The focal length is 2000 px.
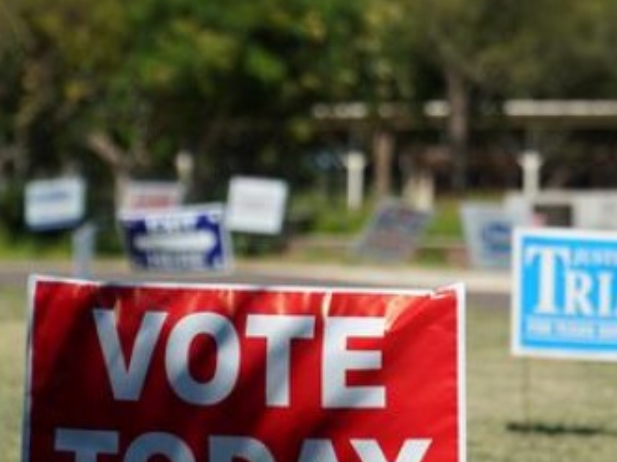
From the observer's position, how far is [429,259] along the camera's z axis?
3928cm

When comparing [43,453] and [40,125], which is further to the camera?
[40,125]

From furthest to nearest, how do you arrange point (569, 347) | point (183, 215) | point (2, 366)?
point (183, 215), point (2, 366), point (569, 347)

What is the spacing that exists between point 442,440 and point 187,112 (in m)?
39.8

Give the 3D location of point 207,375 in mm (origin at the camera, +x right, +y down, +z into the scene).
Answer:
(-298, 428, 5919)

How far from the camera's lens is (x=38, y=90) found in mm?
45474

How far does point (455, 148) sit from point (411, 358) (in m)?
52.7

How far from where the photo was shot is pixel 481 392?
15.2 m

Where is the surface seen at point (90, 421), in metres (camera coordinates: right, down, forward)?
(-0.65, 0.57, 5.96)

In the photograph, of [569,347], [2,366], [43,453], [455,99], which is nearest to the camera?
[43,453]

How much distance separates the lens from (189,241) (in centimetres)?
2431

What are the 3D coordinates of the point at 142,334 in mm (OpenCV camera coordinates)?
(-492, 307, 5931)

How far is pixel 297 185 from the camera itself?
63067 mm

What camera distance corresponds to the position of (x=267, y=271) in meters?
34.9

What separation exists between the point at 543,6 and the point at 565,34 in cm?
101

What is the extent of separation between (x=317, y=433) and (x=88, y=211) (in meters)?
41.6

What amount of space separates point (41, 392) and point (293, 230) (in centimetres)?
3790

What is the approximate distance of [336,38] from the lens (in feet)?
145

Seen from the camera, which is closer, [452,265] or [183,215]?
[183,215]

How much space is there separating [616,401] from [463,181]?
4523 centimetres

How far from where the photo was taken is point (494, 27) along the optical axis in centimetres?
5723

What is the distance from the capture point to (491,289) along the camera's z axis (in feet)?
99.6

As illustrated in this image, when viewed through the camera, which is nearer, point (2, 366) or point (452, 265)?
point (2, 366)
